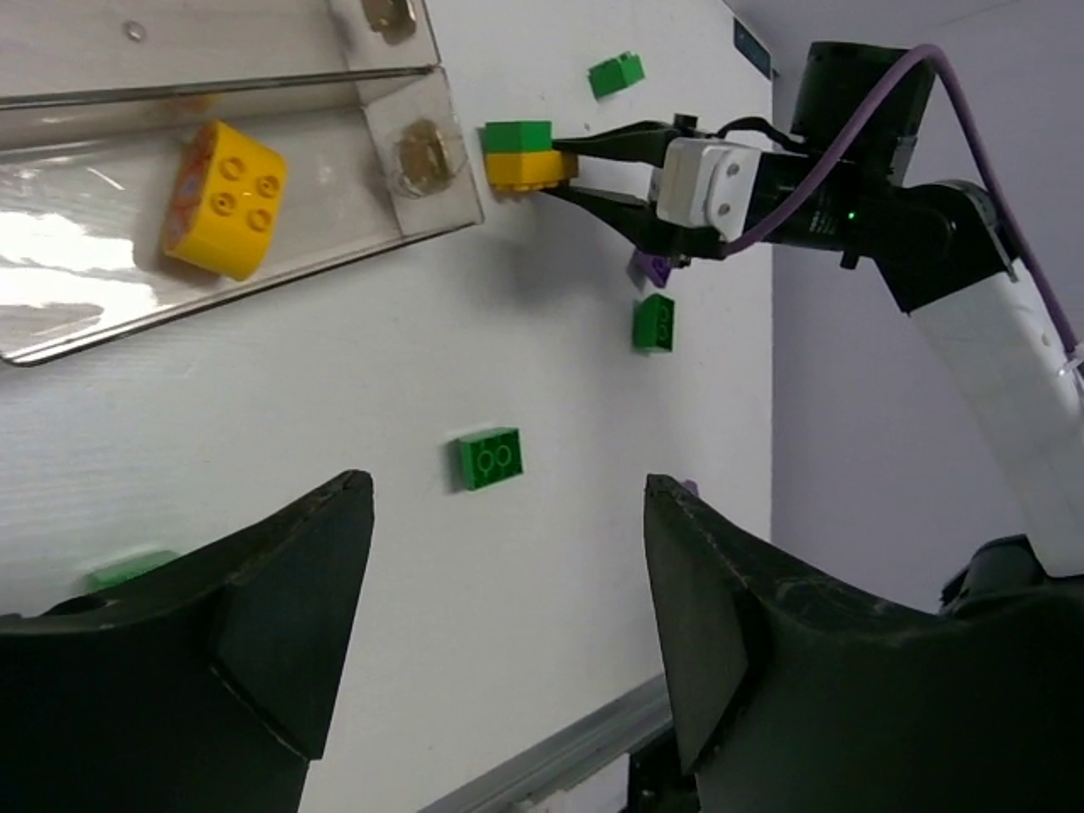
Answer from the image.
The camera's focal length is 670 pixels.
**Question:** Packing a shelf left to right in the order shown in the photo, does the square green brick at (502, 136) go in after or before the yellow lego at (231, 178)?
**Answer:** After.

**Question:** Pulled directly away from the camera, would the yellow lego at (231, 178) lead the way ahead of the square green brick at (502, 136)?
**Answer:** No.

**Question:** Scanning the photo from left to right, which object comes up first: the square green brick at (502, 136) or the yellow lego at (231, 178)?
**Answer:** The yellow lego.

